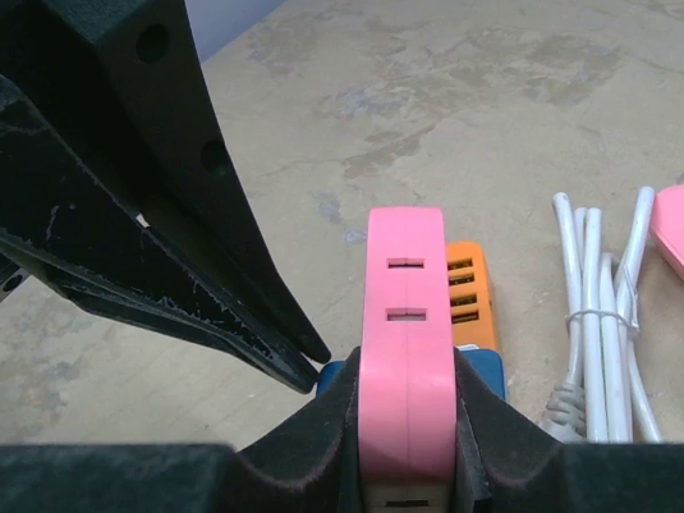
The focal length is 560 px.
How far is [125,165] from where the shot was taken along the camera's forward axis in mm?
136

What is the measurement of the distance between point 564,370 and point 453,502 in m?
0.17

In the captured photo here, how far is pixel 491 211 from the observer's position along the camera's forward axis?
0.33 meters

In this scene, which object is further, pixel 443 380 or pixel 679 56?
pixel 679 56

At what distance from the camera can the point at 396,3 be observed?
0.54 meters

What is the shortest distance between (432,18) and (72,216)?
0.46 metres

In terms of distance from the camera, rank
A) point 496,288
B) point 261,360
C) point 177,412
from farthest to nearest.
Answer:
point 177,412
point 496,288
point 261,360

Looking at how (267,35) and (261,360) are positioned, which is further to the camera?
(267,35)

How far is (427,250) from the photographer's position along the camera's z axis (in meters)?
0.11

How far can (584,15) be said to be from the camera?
0.43 m

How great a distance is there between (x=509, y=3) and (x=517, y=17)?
0.03m

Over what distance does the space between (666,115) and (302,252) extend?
245mm

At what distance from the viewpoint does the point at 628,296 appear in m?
0.23

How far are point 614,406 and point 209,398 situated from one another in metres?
0.21

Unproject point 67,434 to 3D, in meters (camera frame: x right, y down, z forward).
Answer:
(-0.151, 0.099, 0.326)

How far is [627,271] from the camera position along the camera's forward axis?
0.23 metres

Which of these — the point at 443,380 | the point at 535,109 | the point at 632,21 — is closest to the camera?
the point at 443,380

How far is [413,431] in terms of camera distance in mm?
90

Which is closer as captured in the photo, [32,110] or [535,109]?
[32,110]

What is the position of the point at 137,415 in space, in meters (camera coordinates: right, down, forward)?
(-0.110, 0.087, 0.317)

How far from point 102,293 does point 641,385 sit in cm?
20.0

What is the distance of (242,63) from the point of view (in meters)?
0.56

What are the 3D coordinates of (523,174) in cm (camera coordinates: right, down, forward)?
(11.3, -5.1, 33.5)
